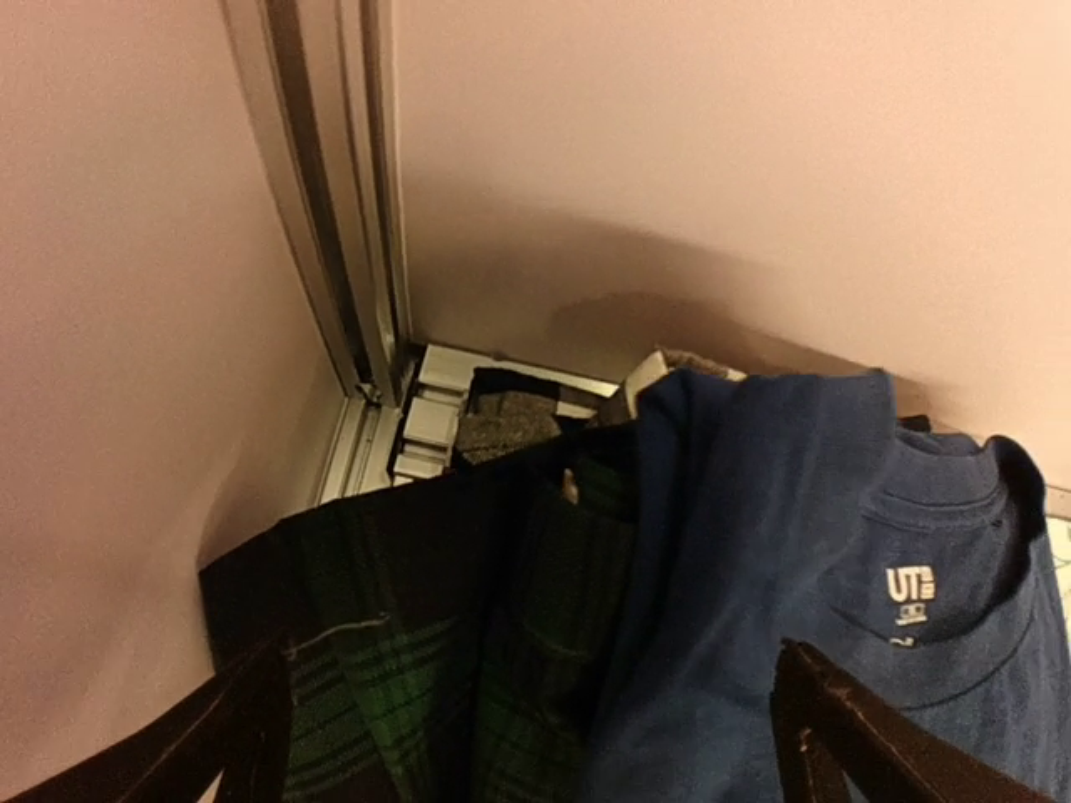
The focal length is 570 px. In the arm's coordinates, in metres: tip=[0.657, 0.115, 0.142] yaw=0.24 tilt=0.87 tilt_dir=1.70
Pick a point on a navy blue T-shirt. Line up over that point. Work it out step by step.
Navy blue T-shirt: at (805, 519)
Going straight down, the gripper lands at: (506, 666)
Offset right in the image: about 0.062 m
Offset up in the image: about 0.030 m
Image right, in the arm's axes = (cos(yaw), sin(yaw)) = (cos(0.24), sin(0.24)) = (0.971, 0.238)
Image up, in the arm's axes = (-sin(yaw), cos(yaw)) = (-0.238, 0.971)
Move = offset right * image right + offset up * image up = 0.062 * (0.971, 0.238) + 0.030 * (-0.238, 0.971) = (0.053, 0.044) m
New position = tip + move = (0.657, 0.115) + (0.053, 0.044) = (0.710, 0.159) m
Length of the move = sqrt(0.053^2 + 0.044^2) = 0.069 m
Lined up before the move (within 0.02 m)? 0.069 >= 0.02, so no
